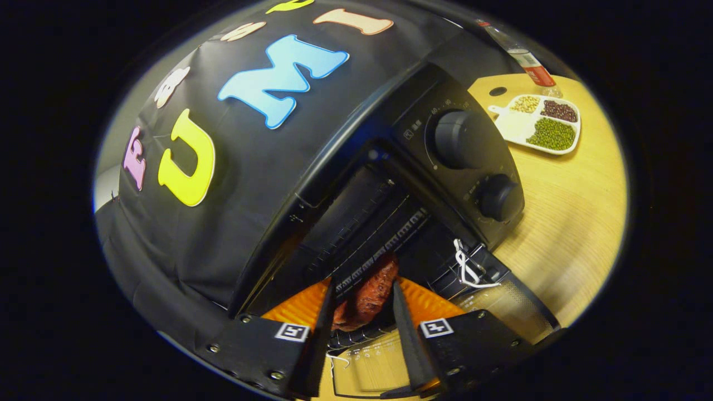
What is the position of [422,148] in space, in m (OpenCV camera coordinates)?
(0.033, -0.032, 0.084)

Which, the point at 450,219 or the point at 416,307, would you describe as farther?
the point at 450,219

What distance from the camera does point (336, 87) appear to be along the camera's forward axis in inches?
13.70

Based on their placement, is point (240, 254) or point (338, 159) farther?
point (240, 254)

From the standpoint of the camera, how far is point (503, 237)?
0.466 ft

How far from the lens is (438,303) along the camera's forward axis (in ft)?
0.27

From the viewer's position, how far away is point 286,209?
8.0 cm

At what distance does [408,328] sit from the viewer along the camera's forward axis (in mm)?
66

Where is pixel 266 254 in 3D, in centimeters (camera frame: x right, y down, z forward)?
(-5.2, 3.2, 8.8)

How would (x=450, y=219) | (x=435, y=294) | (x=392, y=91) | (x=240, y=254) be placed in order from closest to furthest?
(x=392, y=91) → (x=435, y=294) → (x=450, y=219) → (x=240, y=254)

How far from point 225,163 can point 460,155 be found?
1.714ft

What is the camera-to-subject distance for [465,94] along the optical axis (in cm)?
7.3

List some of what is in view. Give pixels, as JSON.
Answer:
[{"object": "sausage", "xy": [367, 295]}]

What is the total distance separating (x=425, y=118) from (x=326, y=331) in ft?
0.46

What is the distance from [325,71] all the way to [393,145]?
0.44 m

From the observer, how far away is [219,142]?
35.3cm

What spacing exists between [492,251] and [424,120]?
0.17 metres

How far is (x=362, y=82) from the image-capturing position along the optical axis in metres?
0.34
